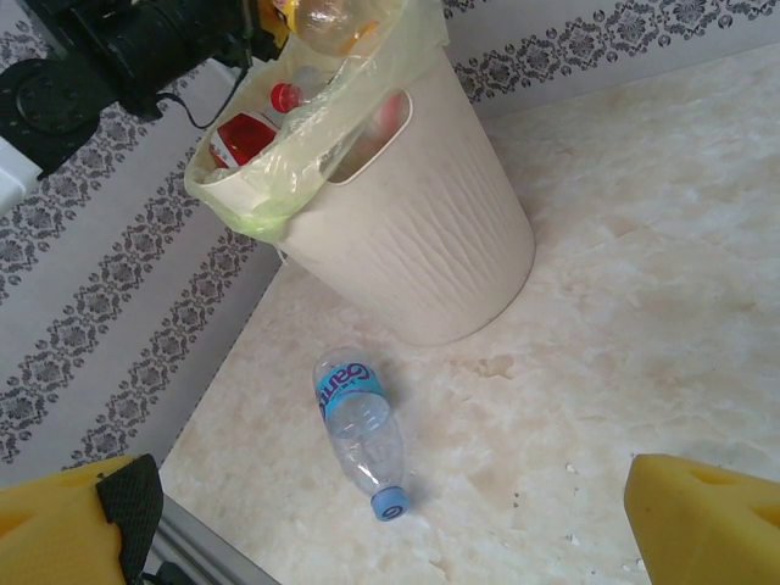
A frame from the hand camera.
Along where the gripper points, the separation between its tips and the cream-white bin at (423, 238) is 13 inches.
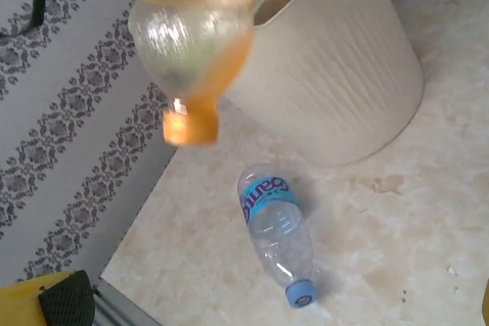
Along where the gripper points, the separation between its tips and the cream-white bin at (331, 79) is 13 inches.
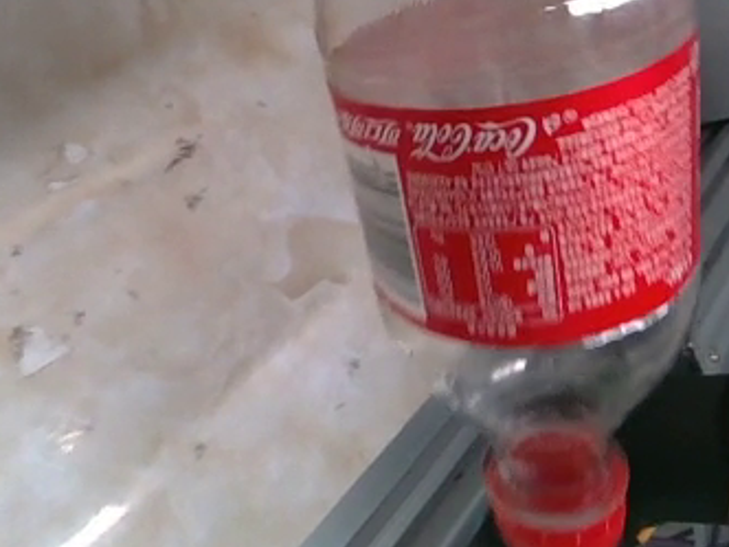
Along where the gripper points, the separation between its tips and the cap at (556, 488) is 3 inches.
